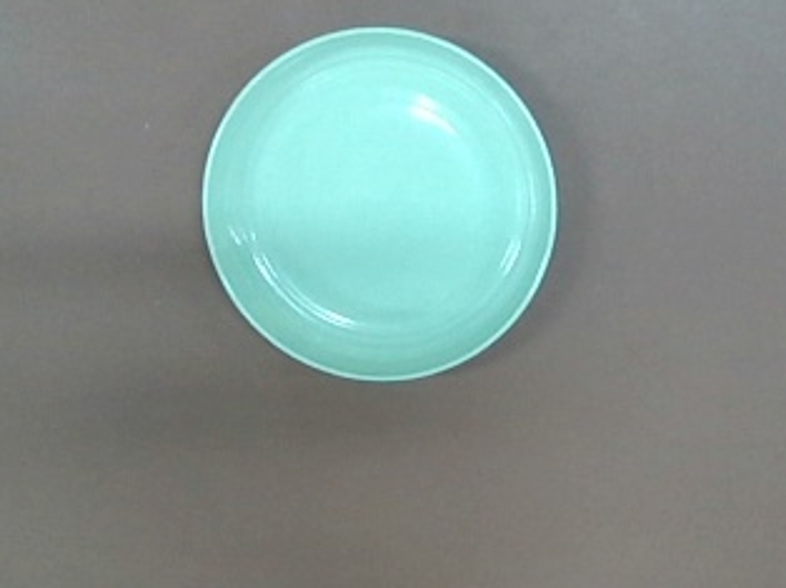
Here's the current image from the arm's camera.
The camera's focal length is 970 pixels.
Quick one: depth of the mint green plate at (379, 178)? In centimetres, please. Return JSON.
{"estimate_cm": 55.5}
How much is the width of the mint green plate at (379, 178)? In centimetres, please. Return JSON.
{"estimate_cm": 19.6}
